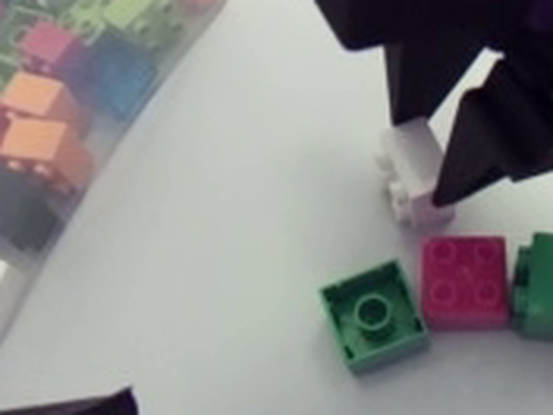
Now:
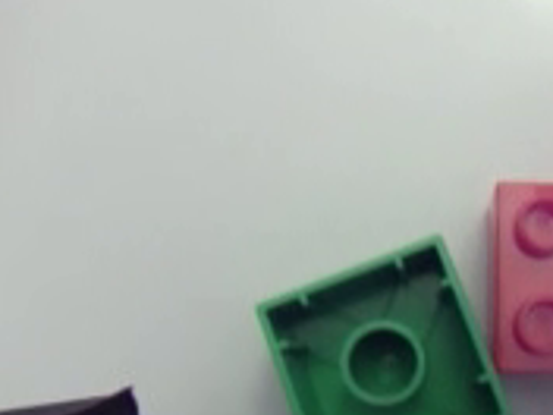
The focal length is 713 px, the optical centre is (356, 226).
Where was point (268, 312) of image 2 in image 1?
[322, 291]
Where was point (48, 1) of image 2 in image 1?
[196, 155]
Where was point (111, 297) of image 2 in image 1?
[237, 303]
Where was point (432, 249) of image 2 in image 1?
[394, 263]
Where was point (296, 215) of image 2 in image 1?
[332, 263]
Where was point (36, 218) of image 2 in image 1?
[195, 266]
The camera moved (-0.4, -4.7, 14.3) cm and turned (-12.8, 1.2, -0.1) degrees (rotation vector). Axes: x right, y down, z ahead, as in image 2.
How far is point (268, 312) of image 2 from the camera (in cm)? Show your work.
Same point in image 1: (322, 291)
Lens distortion: small
Without the rotation = (322, 291) rotated by (12.8, -1.2, 0.1) degrees = (307, 131)
Shift in y = 131 - 312 = -181 px
Pixels from centre = 131 - 226 = -95 px
Depth = (focal length * move down - pixels from centre * move ahead) / shift = (713 * (-4.7) - (-95) * 14.3) / (-181) = (-3351.1 - (-1358.5)) / (-181) = -1992.6 / (-181) = 11.0 cm
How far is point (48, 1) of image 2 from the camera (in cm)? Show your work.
Same point in image 1: (196, 155)
Lens distortion: too large to triangulate
Depth: about 15.5 cm
